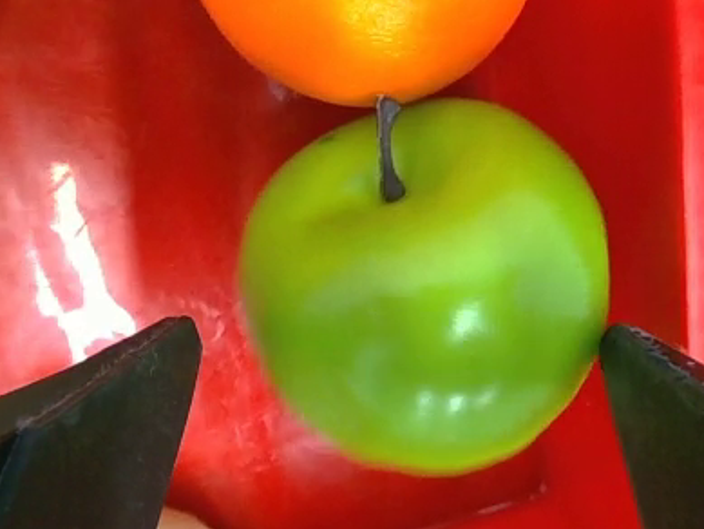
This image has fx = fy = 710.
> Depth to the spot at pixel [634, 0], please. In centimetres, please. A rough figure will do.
13
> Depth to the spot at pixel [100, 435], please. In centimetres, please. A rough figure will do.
11
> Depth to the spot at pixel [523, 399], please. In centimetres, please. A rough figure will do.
13
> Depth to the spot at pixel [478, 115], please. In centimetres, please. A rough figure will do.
15
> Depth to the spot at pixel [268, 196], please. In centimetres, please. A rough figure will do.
15
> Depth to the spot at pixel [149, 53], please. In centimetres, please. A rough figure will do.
17
